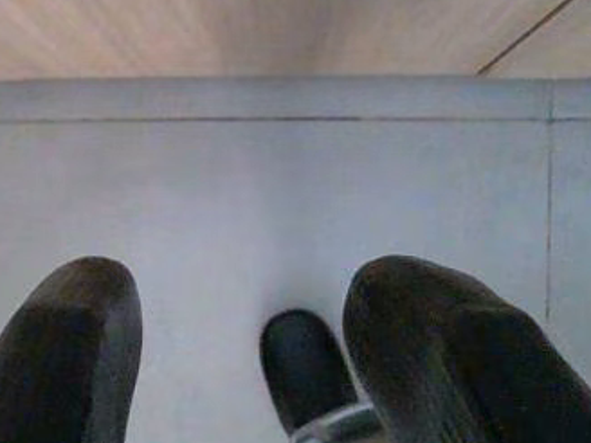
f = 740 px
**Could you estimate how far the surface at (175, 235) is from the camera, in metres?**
0.659

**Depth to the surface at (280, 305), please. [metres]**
0.664

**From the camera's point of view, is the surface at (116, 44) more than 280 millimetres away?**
Yes.

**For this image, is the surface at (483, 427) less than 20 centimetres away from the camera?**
Yes.

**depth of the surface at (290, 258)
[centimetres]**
66.3

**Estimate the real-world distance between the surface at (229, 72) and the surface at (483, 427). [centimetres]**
56.3

